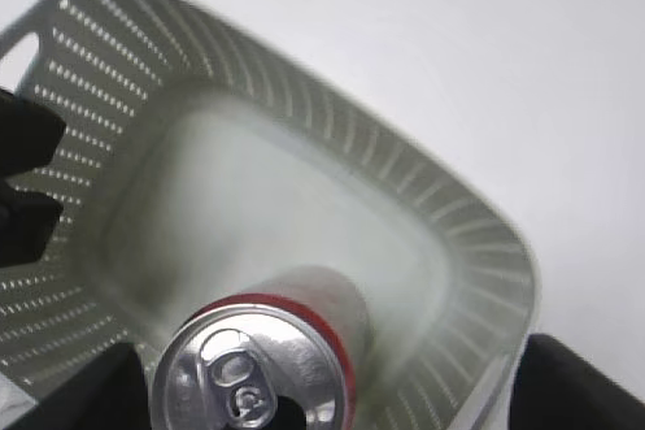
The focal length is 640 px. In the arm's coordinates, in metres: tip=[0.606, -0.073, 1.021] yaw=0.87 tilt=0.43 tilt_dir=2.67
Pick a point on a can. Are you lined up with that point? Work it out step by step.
Can: at (258, 400)
Spot straight below the gripper: (346, 353)
Offset right in the image ~ -0.022 m
Offset up in the image ~ -0.012 m
Image right, in the arm's axes = (cos(yaw), sin(yaw)) = (cos(0.87), sin(0.87)) = (0.645, 0.764)
Image up, in the arm's axes = (-sin(yaw), cos(yaw)) = (-0.764, 0.645)
Move = offset right * image right + offset up * image up = -0.022 * (0.645, 0.764) + (-0.012) * (-0.764, 0.645) = (-0.005, -0.025) m
Goal = tip + move = (0.606, -0.073) + (-0.005, -0.025) = (0.601, -0.098) m
Length of the move = sqrt((-0.005)**2 + (-0.025)**2) = 0.025 m
Lined up (within 0.02 m)? 0.025 >= 0.02, so no
